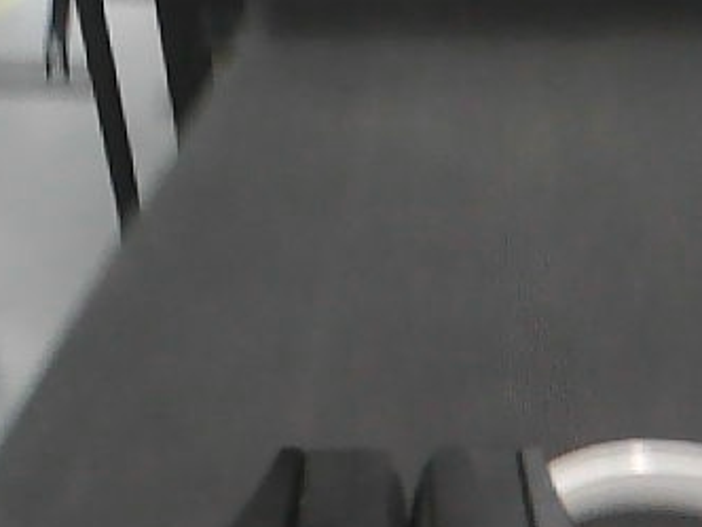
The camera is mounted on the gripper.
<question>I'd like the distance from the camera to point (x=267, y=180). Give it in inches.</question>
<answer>28.6</answer>
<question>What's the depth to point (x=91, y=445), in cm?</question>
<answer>52.1</answer>
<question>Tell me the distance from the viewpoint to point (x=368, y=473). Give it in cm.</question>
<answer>10.3</answer>
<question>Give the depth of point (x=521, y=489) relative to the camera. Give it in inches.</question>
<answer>3.9</answer>
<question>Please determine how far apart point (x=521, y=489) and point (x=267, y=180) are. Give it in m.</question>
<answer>0.635</answer>
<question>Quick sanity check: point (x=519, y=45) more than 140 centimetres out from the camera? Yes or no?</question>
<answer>No.</answer>
